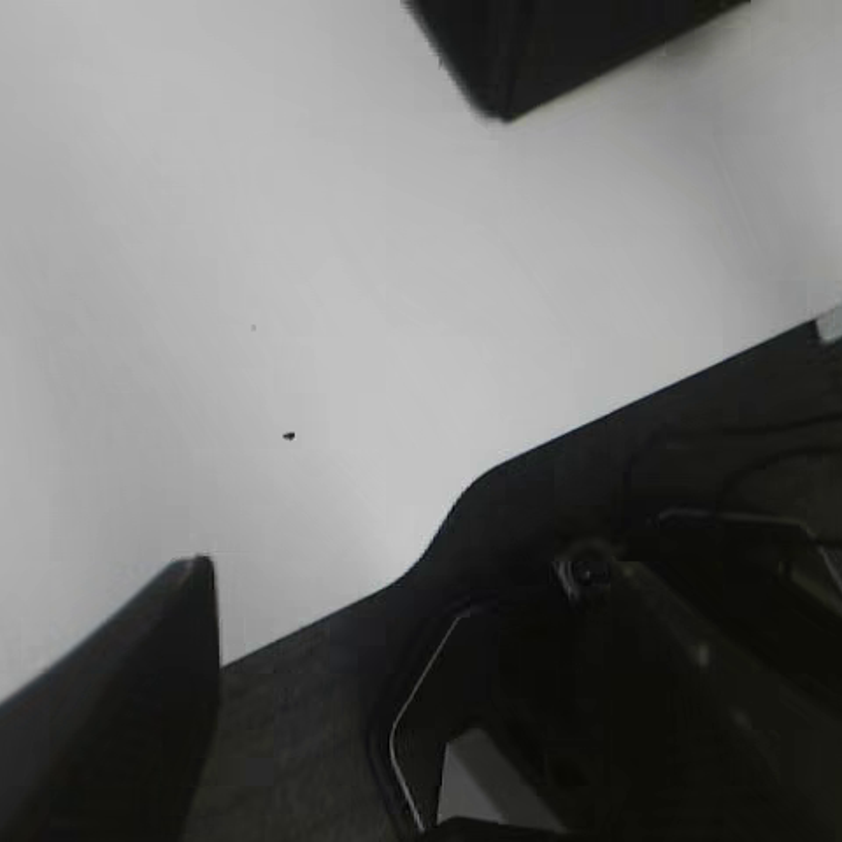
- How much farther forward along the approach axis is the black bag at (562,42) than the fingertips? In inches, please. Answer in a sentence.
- The fingertips would draw level with the black bag at (562,42) after a forward move of 11.3 in.
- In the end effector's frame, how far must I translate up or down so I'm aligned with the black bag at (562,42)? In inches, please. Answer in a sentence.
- The gripper's vertical error to the black bag at (562,42), expressed in its own frame, is 3.3 in up.
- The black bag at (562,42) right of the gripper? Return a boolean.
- true
